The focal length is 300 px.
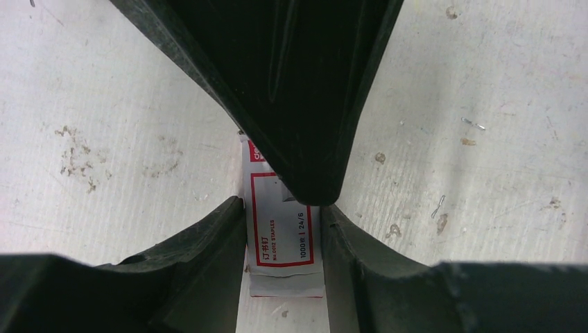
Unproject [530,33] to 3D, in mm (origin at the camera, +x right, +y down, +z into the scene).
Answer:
(114, -66, 142)

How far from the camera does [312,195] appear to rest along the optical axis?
88 mm

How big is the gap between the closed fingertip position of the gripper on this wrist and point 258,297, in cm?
5.2

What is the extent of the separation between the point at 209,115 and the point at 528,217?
0.168m

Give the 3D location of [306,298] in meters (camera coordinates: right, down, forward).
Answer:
(0.008, 0.067, 0.156)

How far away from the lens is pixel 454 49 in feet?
0.476

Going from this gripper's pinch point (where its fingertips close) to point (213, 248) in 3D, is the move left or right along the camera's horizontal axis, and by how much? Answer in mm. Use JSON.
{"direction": "left", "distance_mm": 17}

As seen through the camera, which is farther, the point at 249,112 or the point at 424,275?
the point at 249,112

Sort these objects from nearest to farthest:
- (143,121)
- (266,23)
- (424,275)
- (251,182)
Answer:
(424,275)
(266,23)
(251,182)
(143,121)

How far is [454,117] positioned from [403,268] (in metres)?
0.109

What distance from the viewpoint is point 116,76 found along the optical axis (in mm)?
157

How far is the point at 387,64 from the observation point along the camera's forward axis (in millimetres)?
148

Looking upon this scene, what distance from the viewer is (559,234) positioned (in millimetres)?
146

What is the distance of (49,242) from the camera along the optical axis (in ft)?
0.538

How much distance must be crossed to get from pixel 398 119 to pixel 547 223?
0.089 meters

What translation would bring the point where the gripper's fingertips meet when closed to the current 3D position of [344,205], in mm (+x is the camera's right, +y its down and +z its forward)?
(31, 1, 3)

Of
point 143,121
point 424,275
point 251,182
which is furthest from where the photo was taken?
point 143,121

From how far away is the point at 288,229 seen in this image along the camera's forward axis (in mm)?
134

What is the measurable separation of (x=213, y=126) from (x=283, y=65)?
0.297 feet

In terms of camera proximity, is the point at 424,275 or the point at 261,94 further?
the point at 261,94

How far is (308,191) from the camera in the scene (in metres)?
0.087

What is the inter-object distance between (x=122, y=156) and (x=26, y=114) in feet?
0.193

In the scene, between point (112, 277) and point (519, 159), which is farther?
point (519, 159)

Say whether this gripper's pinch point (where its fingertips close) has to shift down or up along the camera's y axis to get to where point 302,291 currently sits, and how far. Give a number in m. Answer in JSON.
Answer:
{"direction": "down", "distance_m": 0.040}

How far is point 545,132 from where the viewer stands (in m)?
0.144

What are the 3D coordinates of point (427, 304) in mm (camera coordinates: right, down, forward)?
(15, 15, 34)

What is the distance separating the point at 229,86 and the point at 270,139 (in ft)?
0.056
